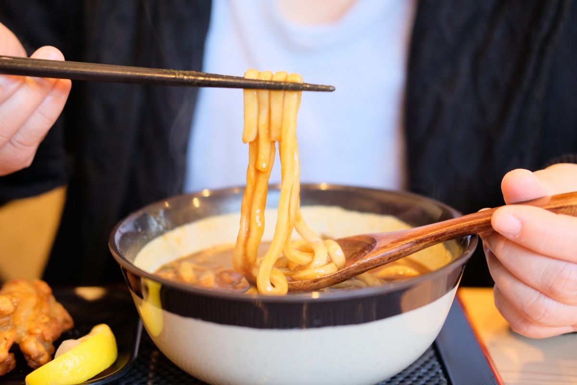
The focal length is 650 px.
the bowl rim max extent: 17cm.
